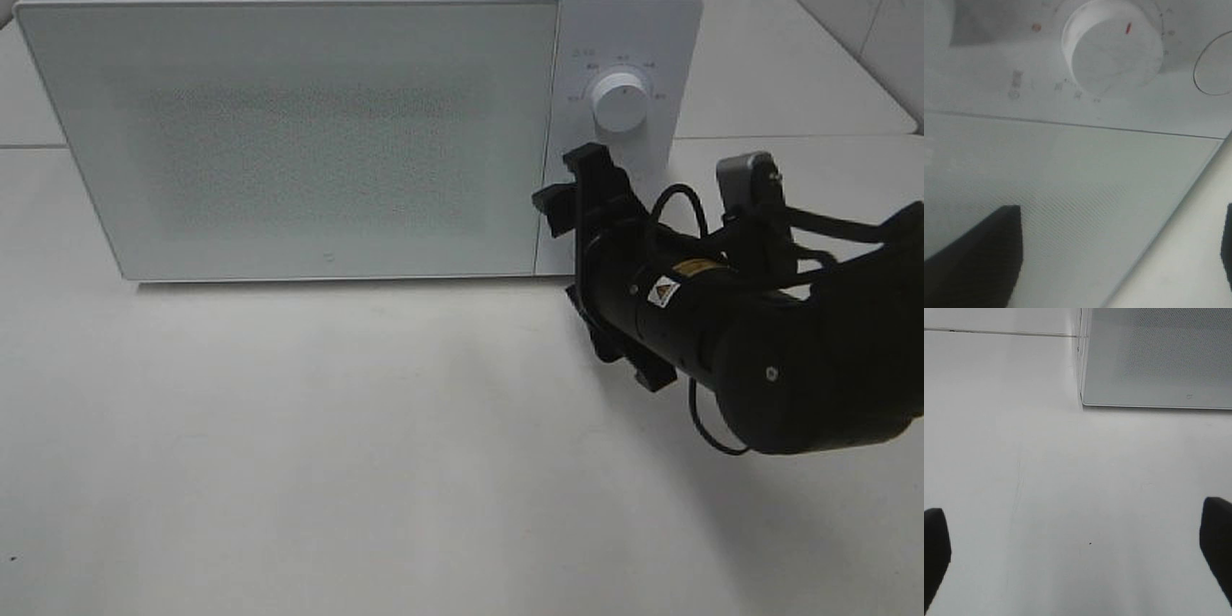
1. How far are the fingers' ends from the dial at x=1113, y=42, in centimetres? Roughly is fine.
Approx. 7 centimeters
